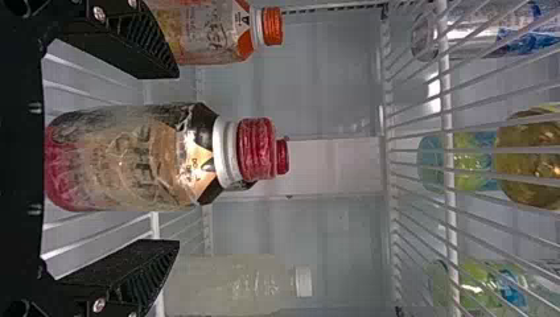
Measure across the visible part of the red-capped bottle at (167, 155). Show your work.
Physical size: about 5.9 cm
Endpoints: (167, 105), (167, 210)
Size in the image = 210 - 105 = 105 px
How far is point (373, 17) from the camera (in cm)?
42.8
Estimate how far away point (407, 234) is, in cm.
39.4
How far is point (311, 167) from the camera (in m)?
0.441
